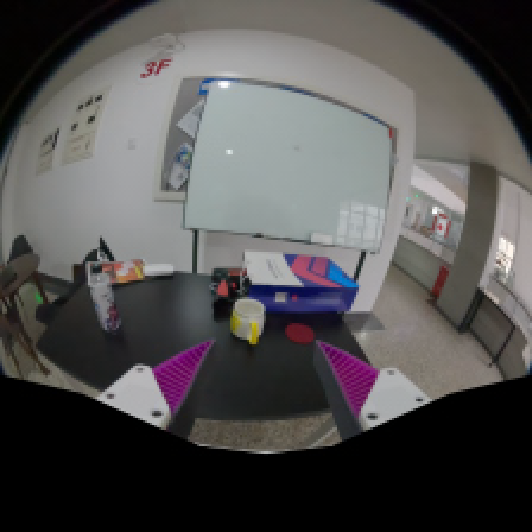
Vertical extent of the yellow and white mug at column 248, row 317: 0.084 m
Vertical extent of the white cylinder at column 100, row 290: 0.155 m
